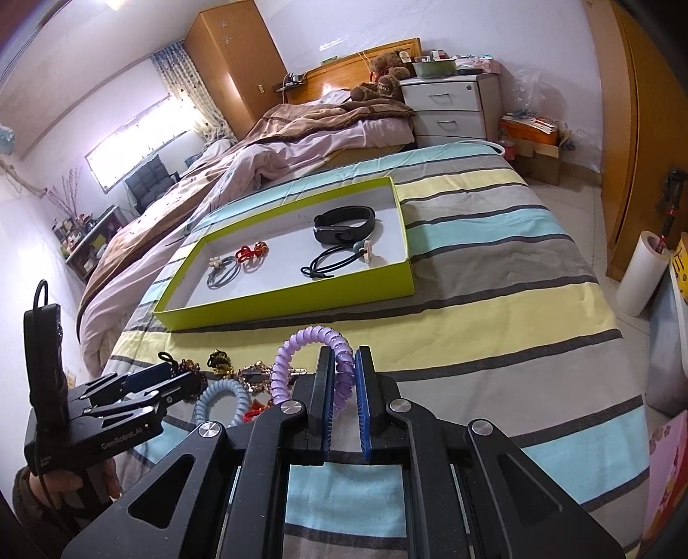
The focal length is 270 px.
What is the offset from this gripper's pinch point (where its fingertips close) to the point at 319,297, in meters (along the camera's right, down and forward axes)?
(-0.018, -0.030, 0.070)

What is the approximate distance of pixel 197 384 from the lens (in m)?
0.19

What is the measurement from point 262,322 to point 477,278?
183mm

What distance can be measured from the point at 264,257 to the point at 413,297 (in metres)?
0.18

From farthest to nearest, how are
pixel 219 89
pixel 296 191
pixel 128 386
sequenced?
pixel 219 89, pixel 296 191, pixel 128 386

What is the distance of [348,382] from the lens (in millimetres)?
122

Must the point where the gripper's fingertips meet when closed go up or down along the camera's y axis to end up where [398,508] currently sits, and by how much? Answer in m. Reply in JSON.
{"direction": "down", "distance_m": 0.075}

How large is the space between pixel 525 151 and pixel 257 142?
4.104 feet

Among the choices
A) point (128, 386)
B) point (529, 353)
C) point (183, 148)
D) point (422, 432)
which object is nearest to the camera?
point (422, 432)

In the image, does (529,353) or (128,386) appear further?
(128,386)

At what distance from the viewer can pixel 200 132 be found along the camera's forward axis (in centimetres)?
225.6

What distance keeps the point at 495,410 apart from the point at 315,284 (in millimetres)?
144

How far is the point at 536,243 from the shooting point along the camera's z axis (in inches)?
7.01

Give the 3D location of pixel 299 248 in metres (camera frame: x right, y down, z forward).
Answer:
(-0.047, -0.044, 0.285)

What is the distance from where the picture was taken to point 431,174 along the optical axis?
31.2cm

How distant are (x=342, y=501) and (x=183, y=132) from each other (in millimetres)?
3300

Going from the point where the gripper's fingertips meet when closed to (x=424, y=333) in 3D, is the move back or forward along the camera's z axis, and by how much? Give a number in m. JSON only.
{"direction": "forward", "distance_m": 0.040}

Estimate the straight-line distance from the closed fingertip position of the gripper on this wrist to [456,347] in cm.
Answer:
7.5

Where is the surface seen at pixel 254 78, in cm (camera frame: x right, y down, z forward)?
(-80.4, -193.5, 175.5)

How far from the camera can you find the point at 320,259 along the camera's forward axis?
0.26 m

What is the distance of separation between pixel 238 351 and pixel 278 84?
2.64m

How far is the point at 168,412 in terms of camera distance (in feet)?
0.62

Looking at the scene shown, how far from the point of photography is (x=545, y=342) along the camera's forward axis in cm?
12.8

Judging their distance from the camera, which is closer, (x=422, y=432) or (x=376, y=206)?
(x=422, y=432)

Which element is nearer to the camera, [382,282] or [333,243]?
[382,282]

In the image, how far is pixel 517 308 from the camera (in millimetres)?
152

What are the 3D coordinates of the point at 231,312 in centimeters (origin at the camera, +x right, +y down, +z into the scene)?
(-9.9, 2.1, 22.2)
